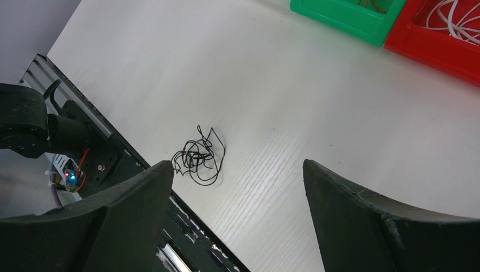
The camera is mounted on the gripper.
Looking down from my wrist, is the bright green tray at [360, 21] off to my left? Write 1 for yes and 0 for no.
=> 0
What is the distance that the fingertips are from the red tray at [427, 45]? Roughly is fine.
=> 219 mm
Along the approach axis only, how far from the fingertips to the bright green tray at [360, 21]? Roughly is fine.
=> 174 mm
